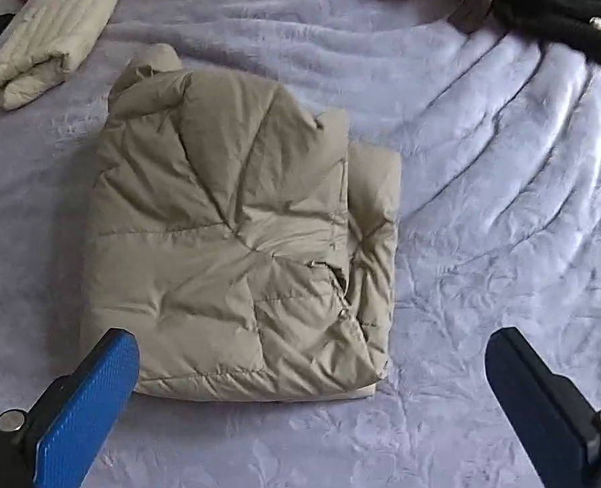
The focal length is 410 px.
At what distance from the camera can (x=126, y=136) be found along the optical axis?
1.111ft

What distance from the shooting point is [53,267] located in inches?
17.59

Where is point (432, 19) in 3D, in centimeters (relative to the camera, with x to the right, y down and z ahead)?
(19.8, -33.6, 53.3)

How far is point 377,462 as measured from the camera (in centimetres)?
28.5

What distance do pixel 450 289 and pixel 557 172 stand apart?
0.625 ft

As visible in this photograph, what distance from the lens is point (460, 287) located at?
0.34 m

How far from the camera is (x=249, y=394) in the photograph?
27.8 centimetres

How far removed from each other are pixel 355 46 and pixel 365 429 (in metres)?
0.48

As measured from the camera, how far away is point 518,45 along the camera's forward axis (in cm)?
47.4

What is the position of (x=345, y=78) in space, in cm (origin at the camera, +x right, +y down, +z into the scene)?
(5.8, -21.3, 50.1)

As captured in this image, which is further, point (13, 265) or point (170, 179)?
point (13, 265)

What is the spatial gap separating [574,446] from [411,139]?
411 mm

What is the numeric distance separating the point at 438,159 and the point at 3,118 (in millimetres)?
747

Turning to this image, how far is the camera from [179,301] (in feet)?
0.98

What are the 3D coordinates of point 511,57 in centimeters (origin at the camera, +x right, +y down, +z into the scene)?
(28.8, -25.1, 46.9)

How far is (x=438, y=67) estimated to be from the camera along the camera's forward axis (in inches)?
19.24

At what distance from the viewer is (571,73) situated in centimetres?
43.4

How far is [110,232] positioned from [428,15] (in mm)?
536

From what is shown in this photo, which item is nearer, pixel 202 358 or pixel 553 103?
pixel 202 358

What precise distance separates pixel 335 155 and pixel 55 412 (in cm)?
30.0

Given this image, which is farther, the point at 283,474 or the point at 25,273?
the point at 25,273
